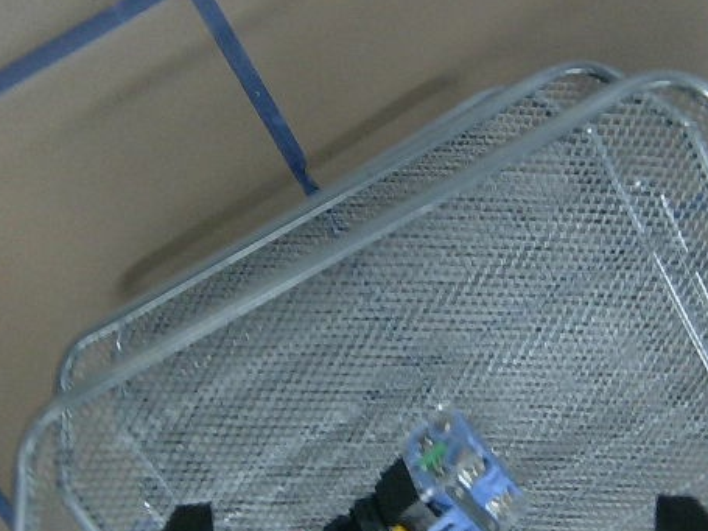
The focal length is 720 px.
The distance between the lens and the spot at (324, 140) is 375 mm.
The camera is separated from the spot at (204, 175) by 375 mm.
The spot at (469, 117) is at a depth of 283 mm.
The spot at (101, 172) is at a depth of 370 mm.
From the lens, the spot at (73, 396) is about 233 mm away.
Measured from the camera, the spot at (290, 59) is 364 mm away.
Between the spot at (101, 172) and the spot at (324, 140), the distance is 114 mm.
